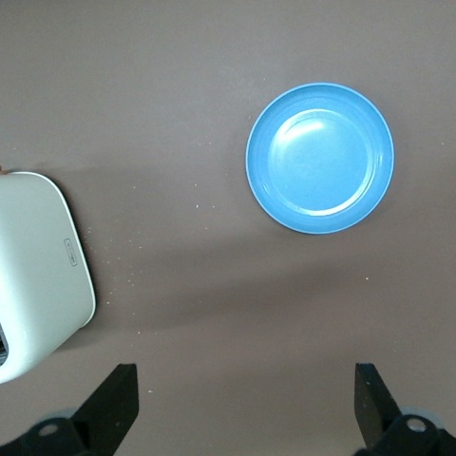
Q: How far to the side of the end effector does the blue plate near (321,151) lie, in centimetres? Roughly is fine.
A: Right: 8 centimeters
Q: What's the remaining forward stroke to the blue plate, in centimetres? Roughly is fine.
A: 35 centimeters
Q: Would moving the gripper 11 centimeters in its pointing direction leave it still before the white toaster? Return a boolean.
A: True
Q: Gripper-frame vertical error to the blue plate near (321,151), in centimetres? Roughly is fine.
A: Up: 14 centimeters
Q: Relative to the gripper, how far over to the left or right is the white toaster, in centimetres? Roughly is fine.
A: Left: 25 centimeters
